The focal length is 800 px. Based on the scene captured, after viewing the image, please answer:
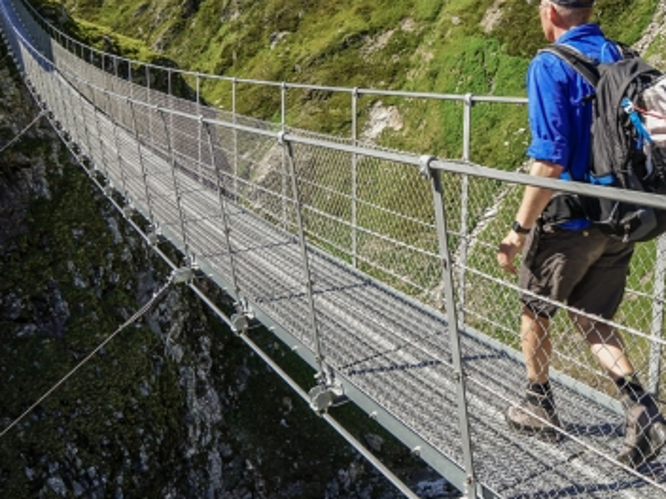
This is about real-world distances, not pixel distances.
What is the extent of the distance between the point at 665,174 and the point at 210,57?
3798cm

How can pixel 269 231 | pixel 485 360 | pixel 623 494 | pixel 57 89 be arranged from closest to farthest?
1. pixel 623 494
2. pixel 485 360
3. pixel 269 231
4. pixel 57 89

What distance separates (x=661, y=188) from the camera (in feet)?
10.3

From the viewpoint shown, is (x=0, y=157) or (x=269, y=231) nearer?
(x=269, y=231)

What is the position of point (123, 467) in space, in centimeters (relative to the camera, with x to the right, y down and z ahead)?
(-476, 499, 1853)

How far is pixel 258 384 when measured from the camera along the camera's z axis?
24041mm

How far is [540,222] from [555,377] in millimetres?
1499

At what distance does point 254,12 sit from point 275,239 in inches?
1284

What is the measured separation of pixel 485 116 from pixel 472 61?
4727mm

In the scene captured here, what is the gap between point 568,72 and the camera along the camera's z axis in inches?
130

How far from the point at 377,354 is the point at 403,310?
1082 millimetres

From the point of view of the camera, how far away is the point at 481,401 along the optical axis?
177 inches

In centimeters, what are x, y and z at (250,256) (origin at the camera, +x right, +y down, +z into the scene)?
(-81, 6, 790)

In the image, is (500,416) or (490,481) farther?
(500,416)

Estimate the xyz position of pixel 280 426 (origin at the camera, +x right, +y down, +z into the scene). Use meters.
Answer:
(-1.52, 5.21, 23.64)

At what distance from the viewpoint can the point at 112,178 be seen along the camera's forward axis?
1067cm

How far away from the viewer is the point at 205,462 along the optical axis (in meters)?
20.5

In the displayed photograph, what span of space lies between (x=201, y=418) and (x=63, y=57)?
9.48 meters

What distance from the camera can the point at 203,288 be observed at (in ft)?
74.9

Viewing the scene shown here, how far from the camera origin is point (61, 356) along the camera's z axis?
1906 centimetres

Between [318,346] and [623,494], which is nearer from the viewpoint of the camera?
[623,494]

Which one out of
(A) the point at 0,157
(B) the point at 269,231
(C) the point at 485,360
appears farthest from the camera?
(A) the point at 0,157

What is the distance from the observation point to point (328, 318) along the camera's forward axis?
20.3 feet
